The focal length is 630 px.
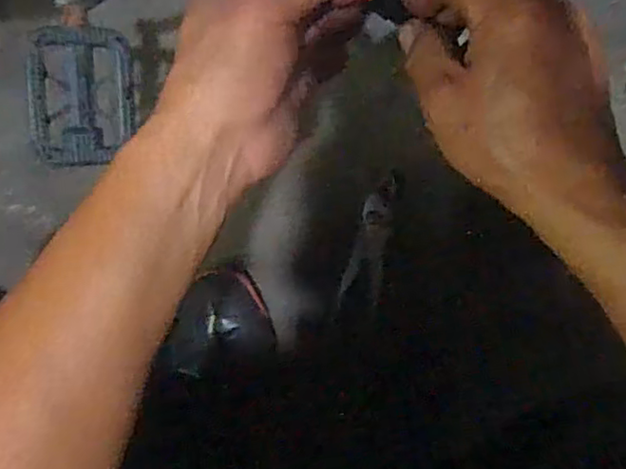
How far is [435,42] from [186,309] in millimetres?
397

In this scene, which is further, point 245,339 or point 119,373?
point 245,339

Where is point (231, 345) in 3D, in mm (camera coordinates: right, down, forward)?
(-79, 107, 611)

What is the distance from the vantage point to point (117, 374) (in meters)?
0.236

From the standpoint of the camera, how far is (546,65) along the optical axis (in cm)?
24.5

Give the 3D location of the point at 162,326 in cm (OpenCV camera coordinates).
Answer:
(-6.2, 3.8, 25.8)

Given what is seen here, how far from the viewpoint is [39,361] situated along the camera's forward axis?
0.222 metres

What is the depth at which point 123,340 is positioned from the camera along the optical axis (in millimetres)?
240

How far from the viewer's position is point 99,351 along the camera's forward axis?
0.231 metres

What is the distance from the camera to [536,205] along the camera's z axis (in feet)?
0.846

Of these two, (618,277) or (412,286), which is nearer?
(618,277)

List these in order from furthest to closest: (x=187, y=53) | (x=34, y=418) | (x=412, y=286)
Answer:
1. (x=412, y=286)
2. (x=187, y=53)
3. (x=34, y=418)

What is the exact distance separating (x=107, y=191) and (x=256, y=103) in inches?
2.92

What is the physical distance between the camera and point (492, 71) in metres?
0.252

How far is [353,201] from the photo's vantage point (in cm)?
61.3

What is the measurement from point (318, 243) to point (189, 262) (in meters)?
0.361

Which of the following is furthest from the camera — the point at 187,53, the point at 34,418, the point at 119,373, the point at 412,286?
the point at 412,286

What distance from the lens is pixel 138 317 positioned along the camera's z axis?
0.246m

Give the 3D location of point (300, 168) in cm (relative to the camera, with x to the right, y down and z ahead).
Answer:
(-1.2, -6.4, 61.3)

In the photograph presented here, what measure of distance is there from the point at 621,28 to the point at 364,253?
1.023ft

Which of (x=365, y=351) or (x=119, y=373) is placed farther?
(x=365, y=351)

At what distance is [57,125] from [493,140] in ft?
0.989

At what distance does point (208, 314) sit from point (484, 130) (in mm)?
408
